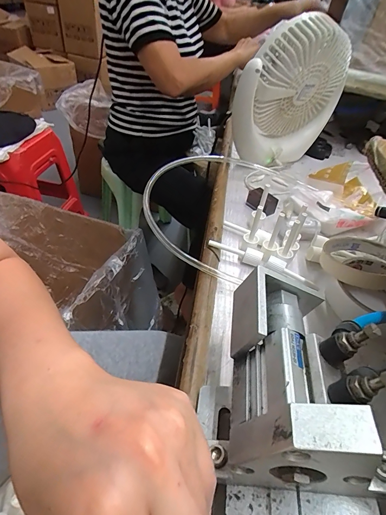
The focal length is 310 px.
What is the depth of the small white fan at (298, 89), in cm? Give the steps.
Edges: (326, 14), (252, 163)
Actual size: about 26.5 cm
Size in the image = sqrt((326 - 252)^2 + (163 - 14)^2) = 166 px
Distance from the camera = focal length * actual size / size in the image = 310 * 26.5 / 166 = 49.5 cm
